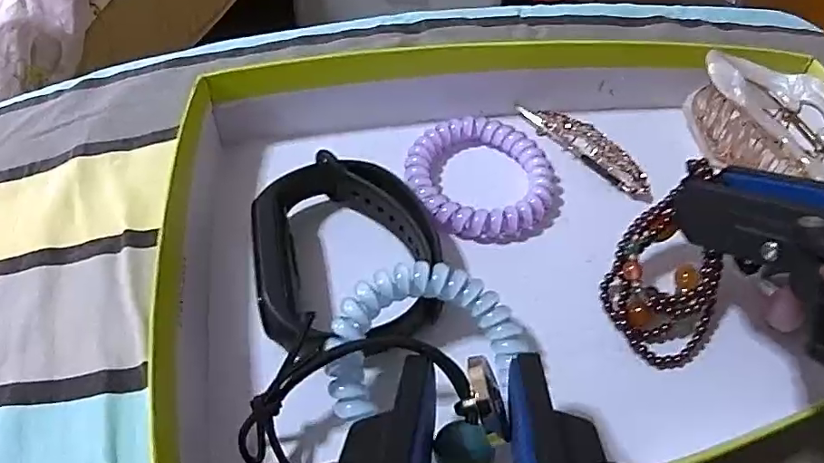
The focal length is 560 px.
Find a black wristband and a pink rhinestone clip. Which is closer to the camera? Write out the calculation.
Black wristband: at (330, 230), depth: about 17.6 cm
Pink rhinestone clip: at (591, 147), depth: about 20.7 cm
Comparison: 17.6 < 20.7
Answer: black wristband
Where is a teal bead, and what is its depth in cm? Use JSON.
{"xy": [460, 443], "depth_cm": 11.4}
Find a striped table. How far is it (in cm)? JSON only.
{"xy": [6, 329], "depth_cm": 13.8}
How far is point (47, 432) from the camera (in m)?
0.122
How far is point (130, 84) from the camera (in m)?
0.216
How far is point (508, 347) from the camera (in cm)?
14.3
